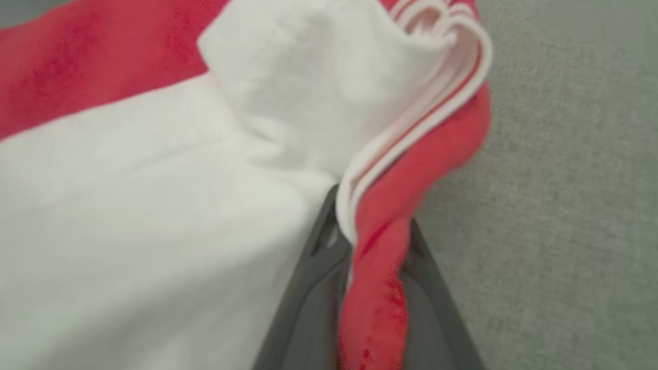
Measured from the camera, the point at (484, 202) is 115 mm away.
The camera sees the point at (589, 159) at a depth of 118 mm.
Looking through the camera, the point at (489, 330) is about 96 mm away.
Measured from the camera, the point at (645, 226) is 103 mm away.
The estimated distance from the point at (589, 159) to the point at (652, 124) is 31 mm.
